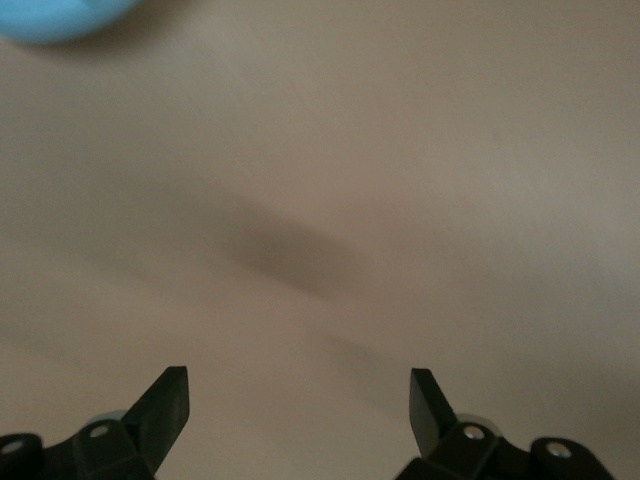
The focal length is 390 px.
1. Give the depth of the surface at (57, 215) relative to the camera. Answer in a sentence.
Looking through the camera, the surface at (57, 215) is about 23.9 cm away.
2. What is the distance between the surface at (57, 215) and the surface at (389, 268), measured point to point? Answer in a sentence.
The surface at (57, 215) and the surface at (389, 268) sit about 20.7 cm from each other.
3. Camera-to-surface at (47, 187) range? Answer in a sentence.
The z-distance from the camera to the surface at (47, 187) is 23.6 cm.
